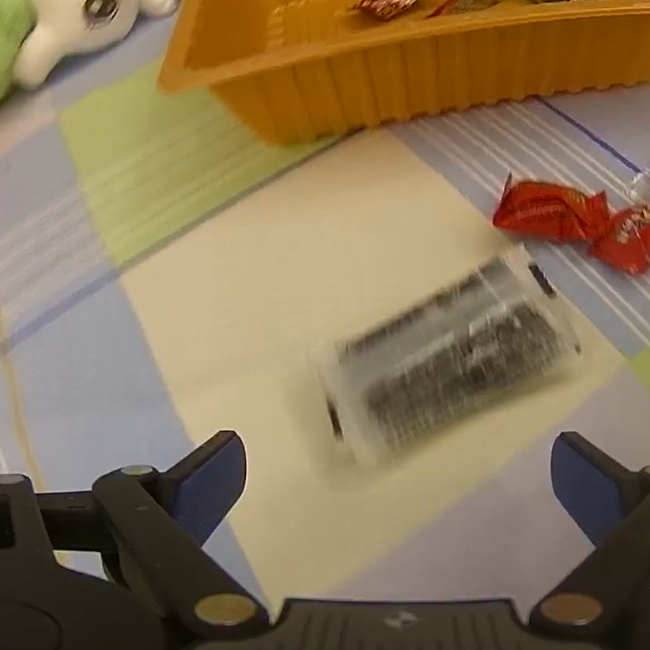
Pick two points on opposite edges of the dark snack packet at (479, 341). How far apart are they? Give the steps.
Real size ≈ 9.0 cm
Edges: (329, 418), (564, 298)
Size in the image = √((564 − 329)² + (418 − 298)²) = 264 px
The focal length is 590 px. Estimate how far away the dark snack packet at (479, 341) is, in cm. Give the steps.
Depth = focal length × real size / size in the image = 590 × 9.0 / 264 = 20.1 cm
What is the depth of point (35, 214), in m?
0.292
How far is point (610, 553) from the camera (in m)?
0.071
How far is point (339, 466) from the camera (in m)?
0.194
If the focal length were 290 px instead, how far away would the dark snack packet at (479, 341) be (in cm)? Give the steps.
Depth = focal length × real size / size in the image = 290 × 9.0 / 264 = 9.9 cm
